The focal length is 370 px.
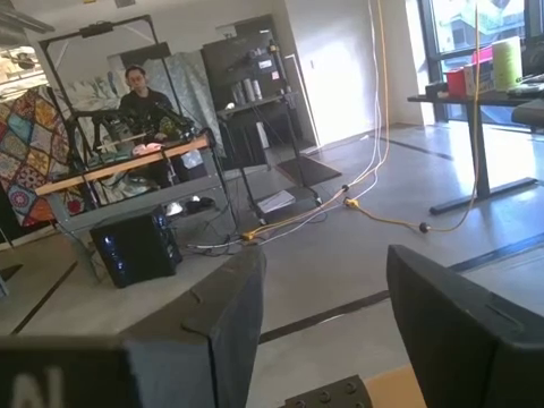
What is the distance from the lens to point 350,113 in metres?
5.098

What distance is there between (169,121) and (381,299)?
2.188 meters

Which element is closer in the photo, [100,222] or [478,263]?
[478,263]

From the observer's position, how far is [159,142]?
2941 millimetres

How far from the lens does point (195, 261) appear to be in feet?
9.328

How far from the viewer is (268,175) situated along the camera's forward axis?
14.000 ft

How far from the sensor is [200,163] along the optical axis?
294.3 centimetres

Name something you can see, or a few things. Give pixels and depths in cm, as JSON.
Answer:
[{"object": "person", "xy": [144, 96], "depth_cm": 335.3}]

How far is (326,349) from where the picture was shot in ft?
5.029

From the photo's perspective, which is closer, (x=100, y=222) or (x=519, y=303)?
(x=519, y=303)

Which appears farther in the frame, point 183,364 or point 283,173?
point 283,173

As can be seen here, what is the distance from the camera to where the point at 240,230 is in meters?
3.006

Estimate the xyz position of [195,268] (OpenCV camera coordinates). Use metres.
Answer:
(-0.551, 0.466, 2.732)

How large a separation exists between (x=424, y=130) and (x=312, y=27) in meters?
1.968

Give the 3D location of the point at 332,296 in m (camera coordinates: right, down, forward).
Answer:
(0.313, 0.472, 1.875)

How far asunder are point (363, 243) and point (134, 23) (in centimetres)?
413.0

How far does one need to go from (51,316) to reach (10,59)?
143.31 inches

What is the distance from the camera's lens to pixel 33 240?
15.807 ft
